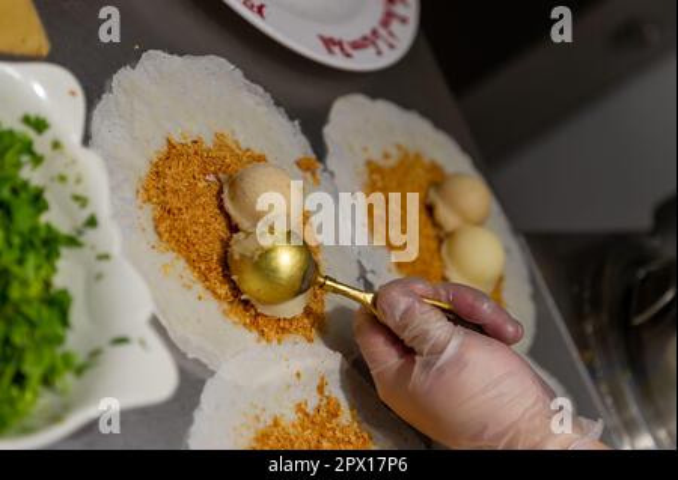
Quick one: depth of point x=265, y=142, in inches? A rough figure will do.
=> 34 in
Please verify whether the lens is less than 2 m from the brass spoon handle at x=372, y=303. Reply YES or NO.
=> YES
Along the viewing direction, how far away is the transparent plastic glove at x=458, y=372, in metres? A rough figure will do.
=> 0.76 m
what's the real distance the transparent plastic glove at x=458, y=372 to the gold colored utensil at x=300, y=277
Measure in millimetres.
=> 110 mm
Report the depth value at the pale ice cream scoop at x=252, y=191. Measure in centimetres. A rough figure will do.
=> 80 cm
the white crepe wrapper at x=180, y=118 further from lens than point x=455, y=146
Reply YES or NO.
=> NO
